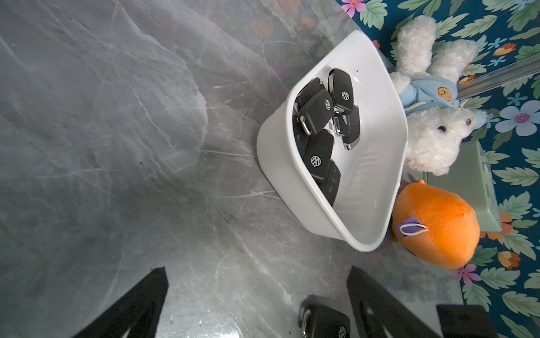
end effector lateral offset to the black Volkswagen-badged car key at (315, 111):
right: 6.2 cm
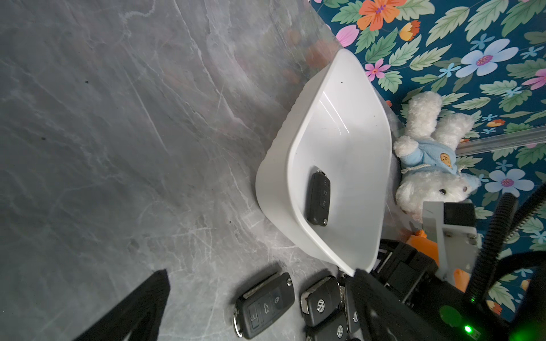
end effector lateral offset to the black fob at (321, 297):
right: 6.7 cm
